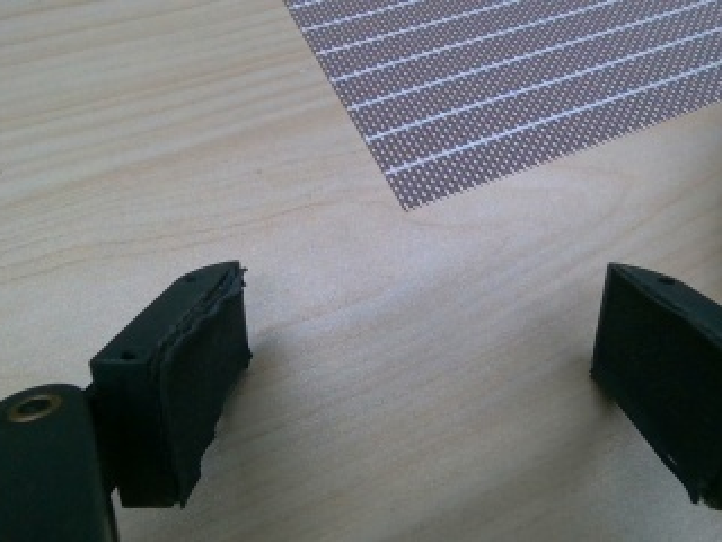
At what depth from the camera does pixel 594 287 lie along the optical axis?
11.0 cm

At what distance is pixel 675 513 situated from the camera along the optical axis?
8.8 centimetres

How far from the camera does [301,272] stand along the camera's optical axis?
11.5 cm

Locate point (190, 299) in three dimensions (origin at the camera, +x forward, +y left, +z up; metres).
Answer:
(0.079, 0.027, -0.005)

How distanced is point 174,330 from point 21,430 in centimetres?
2.1

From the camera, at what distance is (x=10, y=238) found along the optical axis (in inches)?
4.78

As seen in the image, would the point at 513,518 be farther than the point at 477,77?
No

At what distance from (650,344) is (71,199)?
13.3 centimetres

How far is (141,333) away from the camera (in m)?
0.07

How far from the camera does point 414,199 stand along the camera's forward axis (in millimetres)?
123

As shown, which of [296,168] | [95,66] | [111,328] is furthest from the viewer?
[95,66]

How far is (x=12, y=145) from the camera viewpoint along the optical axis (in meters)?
0.14

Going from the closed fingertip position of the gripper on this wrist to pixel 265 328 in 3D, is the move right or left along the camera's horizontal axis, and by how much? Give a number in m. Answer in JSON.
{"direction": "left", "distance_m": 0.036}

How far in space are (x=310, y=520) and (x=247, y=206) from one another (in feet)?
0.24

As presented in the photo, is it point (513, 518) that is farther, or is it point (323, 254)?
point (323, 254)

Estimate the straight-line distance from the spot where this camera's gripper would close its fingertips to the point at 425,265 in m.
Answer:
0.008

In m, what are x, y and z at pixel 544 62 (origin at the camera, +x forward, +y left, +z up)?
(0.147, -0.056, 0.064)

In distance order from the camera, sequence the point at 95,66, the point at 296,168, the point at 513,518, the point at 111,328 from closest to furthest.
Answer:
the point at 513,518
the point at 111,328
the point at 296,168
the point at 95,66

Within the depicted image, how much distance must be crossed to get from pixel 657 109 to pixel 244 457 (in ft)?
0.47

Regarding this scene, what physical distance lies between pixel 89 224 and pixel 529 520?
4.67 inches

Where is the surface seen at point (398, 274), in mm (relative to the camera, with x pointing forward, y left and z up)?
(113, -9, -1)

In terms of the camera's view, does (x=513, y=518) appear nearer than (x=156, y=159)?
Yes

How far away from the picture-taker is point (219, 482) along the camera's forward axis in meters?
0.09

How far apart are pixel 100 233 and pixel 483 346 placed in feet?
0.31

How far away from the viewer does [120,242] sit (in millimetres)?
120

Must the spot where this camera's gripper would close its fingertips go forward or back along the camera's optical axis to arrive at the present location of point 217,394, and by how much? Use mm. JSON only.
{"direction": "back", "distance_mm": 29}

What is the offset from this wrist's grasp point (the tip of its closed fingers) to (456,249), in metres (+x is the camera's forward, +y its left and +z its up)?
(0.004, -0.008, 0.012)
